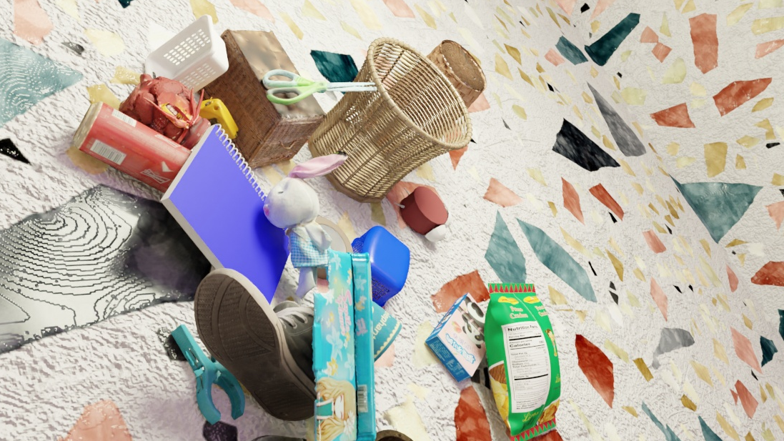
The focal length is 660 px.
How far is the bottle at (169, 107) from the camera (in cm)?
88.6
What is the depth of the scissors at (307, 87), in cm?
96.0
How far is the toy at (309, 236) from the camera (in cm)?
90.9
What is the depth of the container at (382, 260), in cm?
103.7
